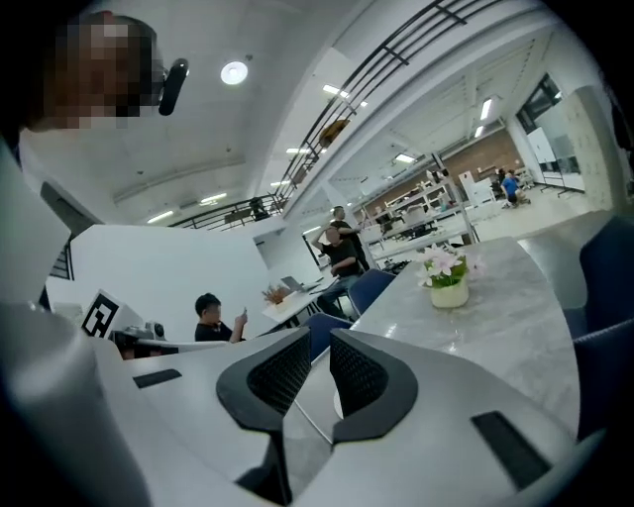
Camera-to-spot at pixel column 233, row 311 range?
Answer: approximately 245 centimetres
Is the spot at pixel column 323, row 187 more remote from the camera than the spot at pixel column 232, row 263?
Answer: yep
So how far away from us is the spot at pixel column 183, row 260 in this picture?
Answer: approximately 213 centimetres
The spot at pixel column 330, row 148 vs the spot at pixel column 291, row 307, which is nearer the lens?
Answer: the spot at pixel column 291, row 307
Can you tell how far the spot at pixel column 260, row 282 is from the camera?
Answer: approximately 289 centimetres
